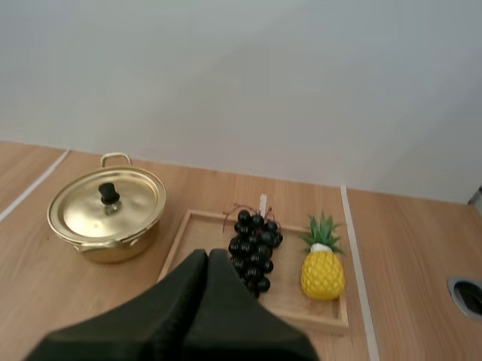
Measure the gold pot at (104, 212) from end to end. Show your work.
Physical span ≈ 16.8 cm
Opposite edges: (74, 248), (150, 172)
Apparent span = √((150 - 74)² + (248 - 172)²) = 107 px
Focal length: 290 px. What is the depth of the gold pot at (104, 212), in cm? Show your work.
Distance = focal length · physical span / apparent span = 290 · 16.8 / 107 = 45.5 cm
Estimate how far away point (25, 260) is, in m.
0.441
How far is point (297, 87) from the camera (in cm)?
49.4
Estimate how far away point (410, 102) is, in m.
0.484
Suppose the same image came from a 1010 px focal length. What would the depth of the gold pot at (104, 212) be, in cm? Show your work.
Distance = focal length · physical span / apparent span = 1010 · 16.8 / 107 = 158.6 cm
